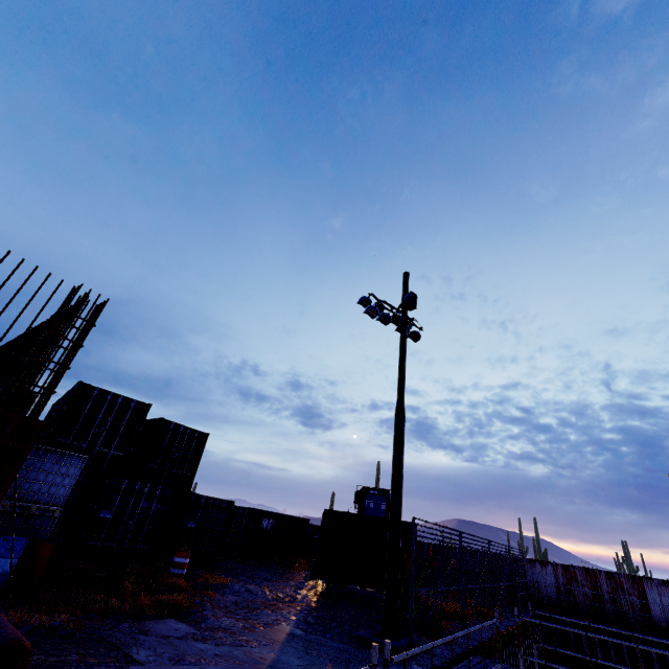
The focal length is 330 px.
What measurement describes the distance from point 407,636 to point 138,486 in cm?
940

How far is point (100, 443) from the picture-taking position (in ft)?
36.8

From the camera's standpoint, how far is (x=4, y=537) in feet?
22.2

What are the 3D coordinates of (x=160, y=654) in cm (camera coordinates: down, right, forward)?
(501, -272, 523)

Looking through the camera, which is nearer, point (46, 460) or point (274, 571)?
point (46, 460)

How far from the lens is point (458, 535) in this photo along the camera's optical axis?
10914mm

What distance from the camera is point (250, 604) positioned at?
31.8ft

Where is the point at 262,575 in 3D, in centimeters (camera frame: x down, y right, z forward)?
(1082, -322, 1502)

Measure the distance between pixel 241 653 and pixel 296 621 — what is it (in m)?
3.05

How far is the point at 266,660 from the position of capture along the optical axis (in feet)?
18.6

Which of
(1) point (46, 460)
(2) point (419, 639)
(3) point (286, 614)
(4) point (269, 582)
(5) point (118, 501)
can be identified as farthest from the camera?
(4) point (269, 582)

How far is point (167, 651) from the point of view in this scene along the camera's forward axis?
5.38 metres

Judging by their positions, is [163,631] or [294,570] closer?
[163,631]

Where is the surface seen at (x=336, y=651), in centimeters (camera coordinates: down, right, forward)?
(629, 3, 663)

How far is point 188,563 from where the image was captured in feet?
38.2

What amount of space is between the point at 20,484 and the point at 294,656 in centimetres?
722

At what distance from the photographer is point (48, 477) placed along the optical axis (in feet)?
27.0

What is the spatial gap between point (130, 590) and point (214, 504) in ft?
22.1

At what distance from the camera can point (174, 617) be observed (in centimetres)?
757

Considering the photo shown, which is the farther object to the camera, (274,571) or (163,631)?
(274,571)

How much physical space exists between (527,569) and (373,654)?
24.1 meters

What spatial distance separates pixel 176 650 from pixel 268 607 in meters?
4.54

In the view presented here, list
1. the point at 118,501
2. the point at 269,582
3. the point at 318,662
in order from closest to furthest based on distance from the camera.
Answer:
the point at 318,662 < the point at 118,501 < the point at 269,582
